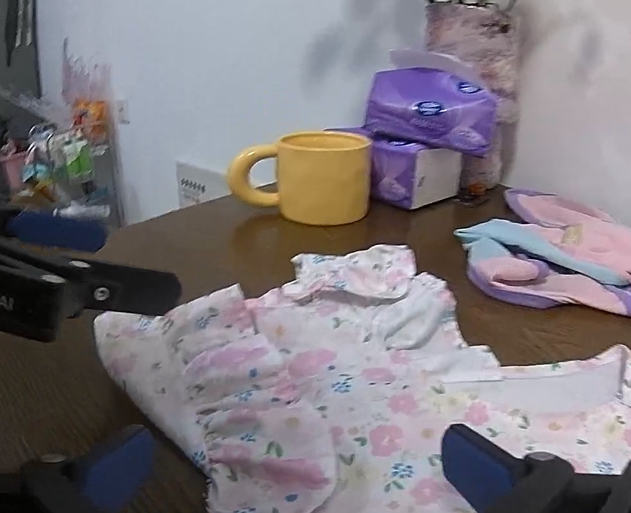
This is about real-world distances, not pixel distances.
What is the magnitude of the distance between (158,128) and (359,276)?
48.32 inches

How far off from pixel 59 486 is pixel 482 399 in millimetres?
223

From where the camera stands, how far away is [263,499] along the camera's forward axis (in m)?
0.175

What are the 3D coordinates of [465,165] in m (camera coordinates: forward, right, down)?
(0.574, 0.185, -0.116)

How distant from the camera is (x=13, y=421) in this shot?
0.217 meters

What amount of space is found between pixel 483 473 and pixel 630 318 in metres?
0.313

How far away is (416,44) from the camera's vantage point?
702 mm

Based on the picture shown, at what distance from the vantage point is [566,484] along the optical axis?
71 millimetres

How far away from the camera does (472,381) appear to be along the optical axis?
0.833ft

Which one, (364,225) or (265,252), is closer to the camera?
(265,252)

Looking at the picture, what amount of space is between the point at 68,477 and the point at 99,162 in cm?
178.0

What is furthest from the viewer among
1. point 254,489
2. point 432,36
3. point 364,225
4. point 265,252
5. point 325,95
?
point 325,95

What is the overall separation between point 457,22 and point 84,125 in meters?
1.452

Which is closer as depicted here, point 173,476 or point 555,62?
point 173,476

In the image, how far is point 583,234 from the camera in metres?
0.418

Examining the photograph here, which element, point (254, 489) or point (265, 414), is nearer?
point (254, 489)

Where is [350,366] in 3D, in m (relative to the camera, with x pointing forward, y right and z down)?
(0.263, 0.020, 0.061)

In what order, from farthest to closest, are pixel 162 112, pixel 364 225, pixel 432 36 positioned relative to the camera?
1. pixel 162 112
2. pixel 432 36
3. pixel 364 225

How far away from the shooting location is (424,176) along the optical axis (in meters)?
0.501

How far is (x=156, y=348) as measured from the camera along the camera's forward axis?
0.865 feet

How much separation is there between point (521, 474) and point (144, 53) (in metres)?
1.523

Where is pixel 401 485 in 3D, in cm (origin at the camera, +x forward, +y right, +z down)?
(19.1, 3.8, 9.9)

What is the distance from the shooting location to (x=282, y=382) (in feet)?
0.784
